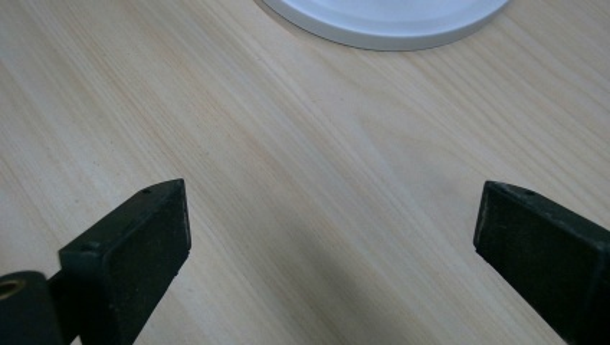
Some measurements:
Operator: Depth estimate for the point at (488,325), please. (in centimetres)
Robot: 15.0 cm
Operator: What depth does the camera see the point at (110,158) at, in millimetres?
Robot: 165 mm
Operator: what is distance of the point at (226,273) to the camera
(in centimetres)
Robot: 15.2 cm
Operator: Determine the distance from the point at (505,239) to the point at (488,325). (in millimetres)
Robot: 95 mm
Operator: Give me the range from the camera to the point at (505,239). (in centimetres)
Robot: 8.3 cm
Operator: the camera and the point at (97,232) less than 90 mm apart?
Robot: Yes
